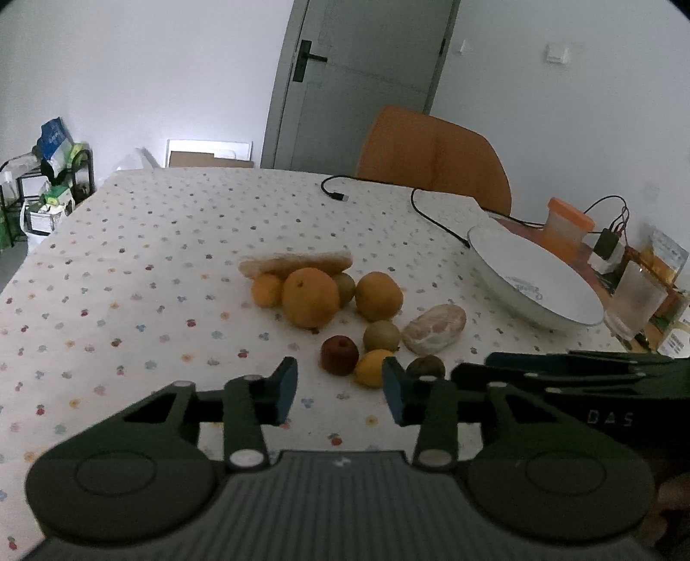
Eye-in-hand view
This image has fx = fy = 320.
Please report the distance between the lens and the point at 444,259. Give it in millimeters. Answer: approximately 369mm
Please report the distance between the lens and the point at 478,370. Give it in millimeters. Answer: approximately 141mm
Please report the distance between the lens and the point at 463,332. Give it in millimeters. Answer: approximately 263mm
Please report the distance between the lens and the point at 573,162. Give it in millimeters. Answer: approximately 815mm
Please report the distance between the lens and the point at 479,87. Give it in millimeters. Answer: approximately 1208mm
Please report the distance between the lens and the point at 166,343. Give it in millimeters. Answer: approximately 184mm
